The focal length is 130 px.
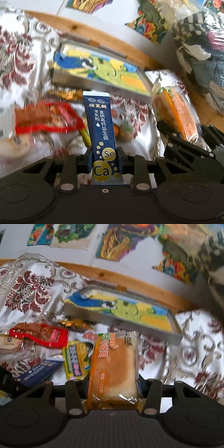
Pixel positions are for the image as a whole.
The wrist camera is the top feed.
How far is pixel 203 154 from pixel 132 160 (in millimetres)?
97

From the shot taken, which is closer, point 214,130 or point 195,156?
point 195,156

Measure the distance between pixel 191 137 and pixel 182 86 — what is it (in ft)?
1.390

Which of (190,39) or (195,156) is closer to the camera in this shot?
(195,156)

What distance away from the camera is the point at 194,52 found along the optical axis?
1.387 ft

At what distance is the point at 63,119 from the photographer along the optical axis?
0.222 m

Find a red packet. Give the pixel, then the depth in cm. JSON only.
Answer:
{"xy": [47, 118], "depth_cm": 19.6}

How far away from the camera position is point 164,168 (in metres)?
0.077

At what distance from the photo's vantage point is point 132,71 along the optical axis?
56.6 centimetres

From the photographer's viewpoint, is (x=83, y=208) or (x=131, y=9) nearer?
(x=83, y=208)

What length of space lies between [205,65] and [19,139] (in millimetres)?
642

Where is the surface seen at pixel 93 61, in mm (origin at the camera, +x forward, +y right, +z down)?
(466, -70, -196)

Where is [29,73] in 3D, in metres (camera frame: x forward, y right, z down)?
(0.234, -0.179, -0.089)

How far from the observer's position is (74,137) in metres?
0.235

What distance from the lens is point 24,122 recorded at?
0.160m

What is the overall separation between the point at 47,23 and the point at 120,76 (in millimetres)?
371

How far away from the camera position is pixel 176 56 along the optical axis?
71.0cm

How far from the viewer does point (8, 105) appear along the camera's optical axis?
0.176 m

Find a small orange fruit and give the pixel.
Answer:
(116,130)

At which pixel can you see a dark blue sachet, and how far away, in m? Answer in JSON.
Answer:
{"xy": [99, 125], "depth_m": 0.157}

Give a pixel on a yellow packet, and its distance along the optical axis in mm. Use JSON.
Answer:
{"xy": [85, 136], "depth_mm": 245}
